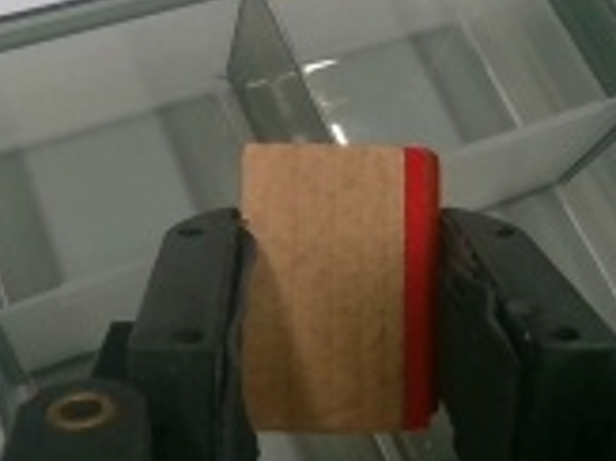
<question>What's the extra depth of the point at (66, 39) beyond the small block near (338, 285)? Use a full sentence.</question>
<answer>The front-to-back separation from the small block near (338, 285) back to the point at (66, 39) is 49 mm.</answer>
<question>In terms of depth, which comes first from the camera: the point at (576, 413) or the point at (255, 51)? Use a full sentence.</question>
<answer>In the comparison between the point at (576, 413) and the point at (255, 51), the closer to the camera is the point at (576, 413).</answer>
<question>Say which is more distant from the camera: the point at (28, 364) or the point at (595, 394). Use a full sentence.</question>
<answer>Depth comparison of the point at (28, 364) and the point at (595, 394): the farther is the point at (28, 364).</answer>
